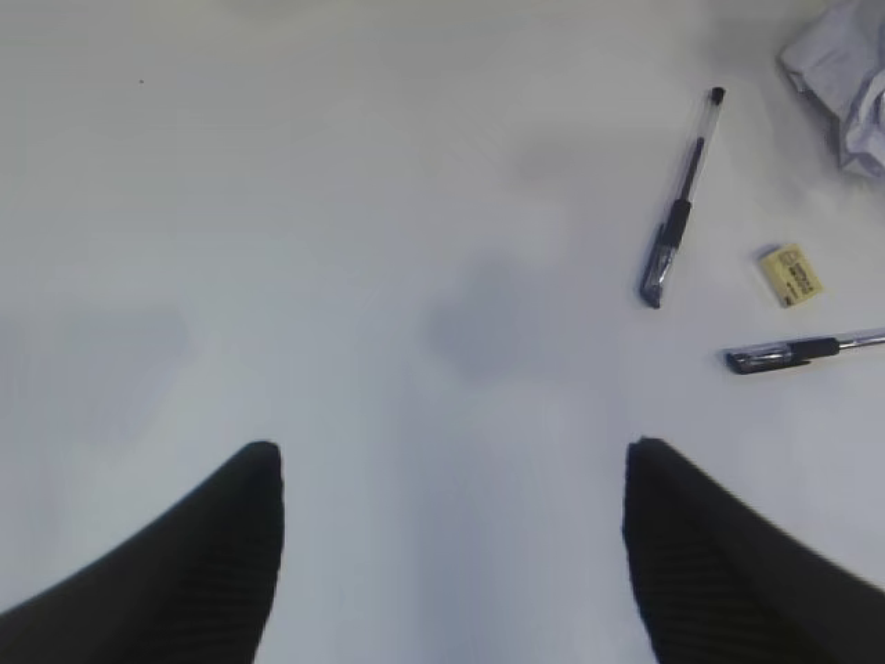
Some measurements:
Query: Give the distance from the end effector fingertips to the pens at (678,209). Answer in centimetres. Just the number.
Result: 31.6
